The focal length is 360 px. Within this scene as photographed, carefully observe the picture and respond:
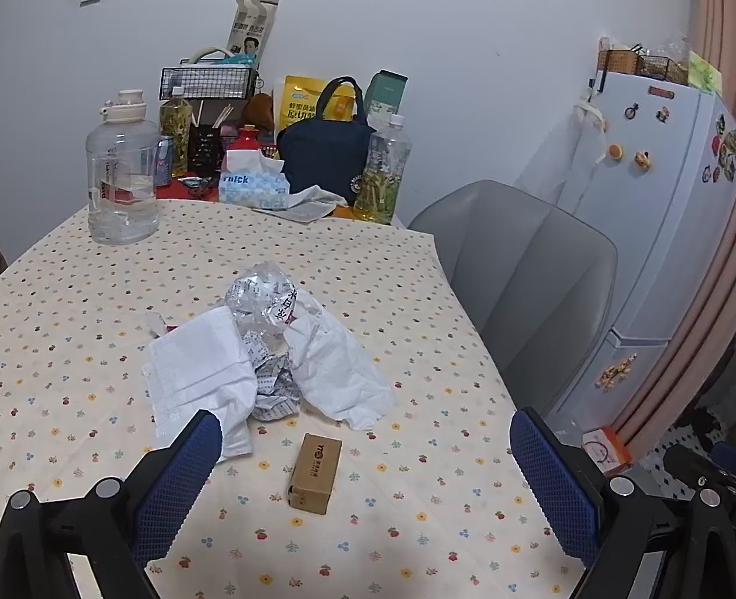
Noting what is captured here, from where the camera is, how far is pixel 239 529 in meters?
0.187

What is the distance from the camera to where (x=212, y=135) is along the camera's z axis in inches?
32.21

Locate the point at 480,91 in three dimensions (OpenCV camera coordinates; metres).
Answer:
(0.372, -0.690, 1.017)

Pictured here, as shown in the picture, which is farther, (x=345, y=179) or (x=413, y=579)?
(x=345, y=179)

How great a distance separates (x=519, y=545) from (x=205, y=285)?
1.393 ft

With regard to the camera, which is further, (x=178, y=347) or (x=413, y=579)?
(x=178, y=347)

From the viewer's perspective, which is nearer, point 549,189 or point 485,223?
point 485,223

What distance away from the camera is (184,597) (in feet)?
0.441

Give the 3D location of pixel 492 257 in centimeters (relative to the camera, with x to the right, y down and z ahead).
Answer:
(27.0, -9.3, 74.9)

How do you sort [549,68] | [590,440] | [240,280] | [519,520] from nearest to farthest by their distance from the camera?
[519,520] → [240,280] → [549,68] → [590,440]

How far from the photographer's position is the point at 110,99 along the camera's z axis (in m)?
0.803

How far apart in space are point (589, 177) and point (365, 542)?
4.192 feet

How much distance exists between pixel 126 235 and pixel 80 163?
84.1 cm

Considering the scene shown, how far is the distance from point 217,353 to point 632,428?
64.84 inches

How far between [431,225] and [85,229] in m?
0.690

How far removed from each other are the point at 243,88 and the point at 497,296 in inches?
32.42

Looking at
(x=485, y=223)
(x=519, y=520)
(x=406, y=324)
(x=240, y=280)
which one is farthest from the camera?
(x=485, y=223)

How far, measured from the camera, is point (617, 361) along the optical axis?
0.998 m

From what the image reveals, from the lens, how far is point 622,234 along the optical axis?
94.0 cm

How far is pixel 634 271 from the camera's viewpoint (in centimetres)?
89.7

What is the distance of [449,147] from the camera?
111.3 cm

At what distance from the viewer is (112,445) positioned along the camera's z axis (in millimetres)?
204

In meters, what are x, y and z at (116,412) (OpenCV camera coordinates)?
(-0.202, 0.089, 0.229)
